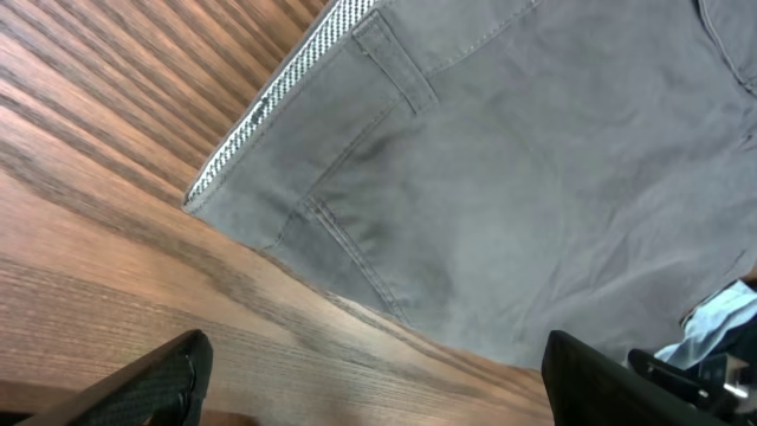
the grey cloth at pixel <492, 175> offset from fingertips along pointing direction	12.2 centimeters
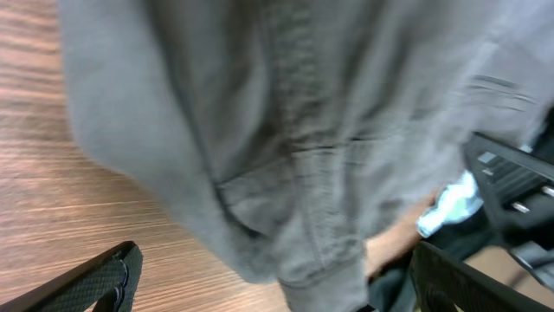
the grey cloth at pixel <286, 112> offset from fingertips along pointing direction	5.0 centimeters
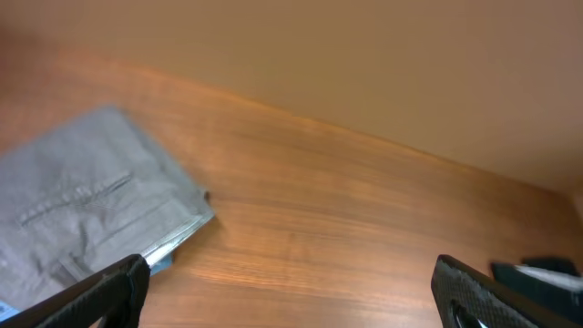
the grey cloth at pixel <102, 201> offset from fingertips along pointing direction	24.4 centimeters
